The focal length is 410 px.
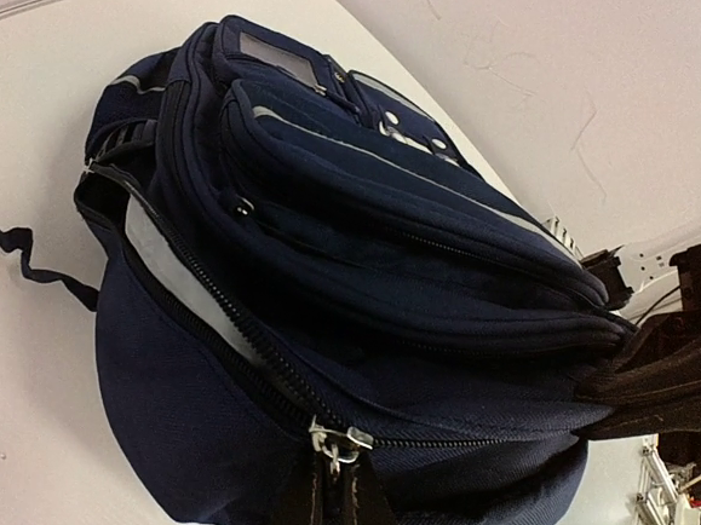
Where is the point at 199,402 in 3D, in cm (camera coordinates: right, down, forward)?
(-4.8, 4.5, 12.2)

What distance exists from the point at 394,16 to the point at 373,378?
73.4 cm

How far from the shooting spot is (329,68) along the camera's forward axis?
0.34 m

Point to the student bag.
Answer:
(322, 244)

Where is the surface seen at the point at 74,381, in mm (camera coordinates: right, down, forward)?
(-190, 84, 233)

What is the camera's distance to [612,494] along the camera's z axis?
1.806ft

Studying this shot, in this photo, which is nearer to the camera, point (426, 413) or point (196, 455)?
point (426, 413)

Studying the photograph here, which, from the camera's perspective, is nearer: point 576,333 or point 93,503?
point 576,333

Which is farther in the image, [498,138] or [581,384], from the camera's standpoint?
[498,138]

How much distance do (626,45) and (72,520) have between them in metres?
0.86

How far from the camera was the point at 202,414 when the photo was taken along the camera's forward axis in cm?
12.1

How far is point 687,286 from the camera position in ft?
0.47

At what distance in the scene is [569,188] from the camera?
689 millimetres

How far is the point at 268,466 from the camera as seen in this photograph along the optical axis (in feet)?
0.37

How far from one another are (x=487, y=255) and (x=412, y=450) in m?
0.09

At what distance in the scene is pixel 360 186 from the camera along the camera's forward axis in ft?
0.46

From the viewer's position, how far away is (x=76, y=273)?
26.1cm

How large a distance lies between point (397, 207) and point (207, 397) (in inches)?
3.56
